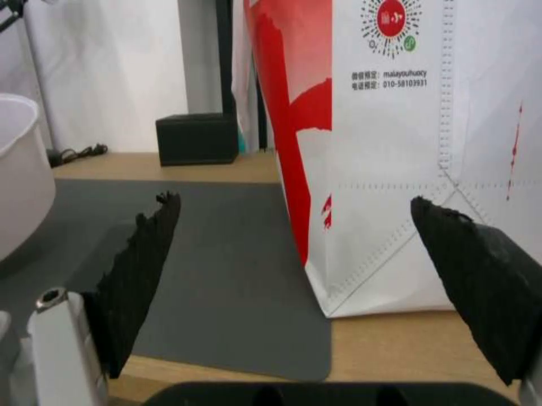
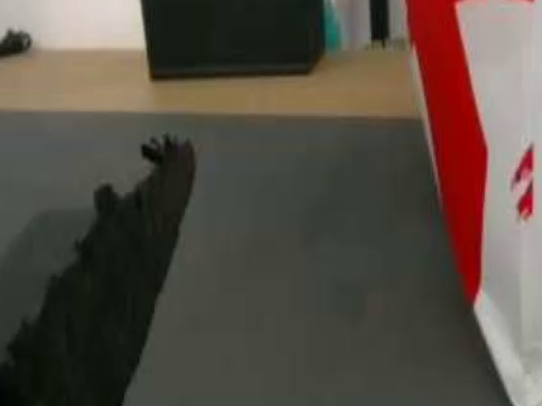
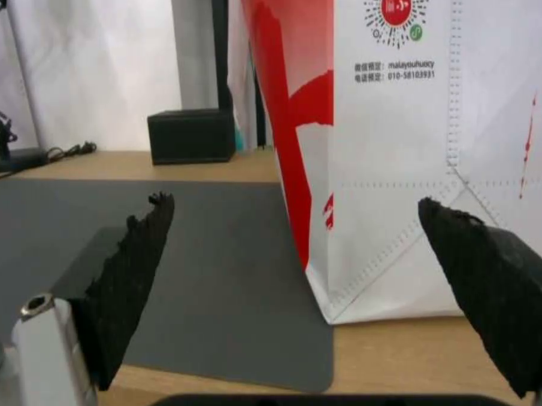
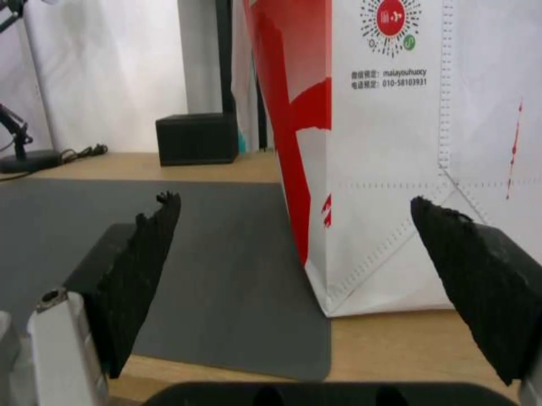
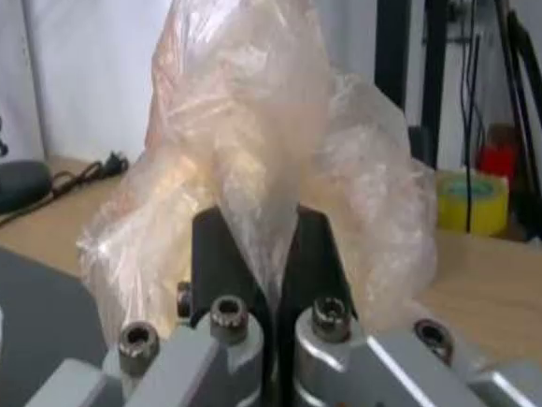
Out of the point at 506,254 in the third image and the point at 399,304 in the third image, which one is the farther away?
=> The point at 399,304 in the third image.
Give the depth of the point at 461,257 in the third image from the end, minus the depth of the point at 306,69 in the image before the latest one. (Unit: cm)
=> -13.5 cm.
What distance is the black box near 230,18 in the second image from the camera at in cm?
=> Roughly 74.5 cm.
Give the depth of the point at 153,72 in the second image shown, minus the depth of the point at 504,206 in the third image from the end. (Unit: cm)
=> 56.1 cm.
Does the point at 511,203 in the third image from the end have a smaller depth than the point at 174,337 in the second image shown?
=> Yep.
